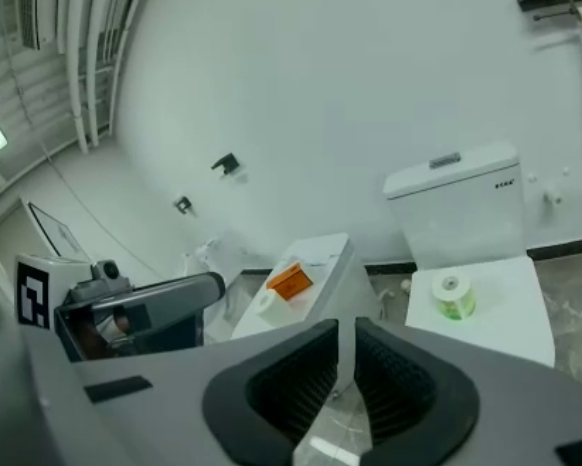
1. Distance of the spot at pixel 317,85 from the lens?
approximately 78.9 centimetres
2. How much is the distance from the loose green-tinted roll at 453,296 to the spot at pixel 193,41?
approximately 170.3 centimetres
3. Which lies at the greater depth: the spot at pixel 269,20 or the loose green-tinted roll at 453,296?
the spot at pixel 269,20
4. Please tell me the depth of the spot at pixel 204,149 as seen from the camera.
approximately 153.0 centimetres
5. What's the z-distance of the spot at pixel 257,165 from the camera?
approximately 131.2 centimetres
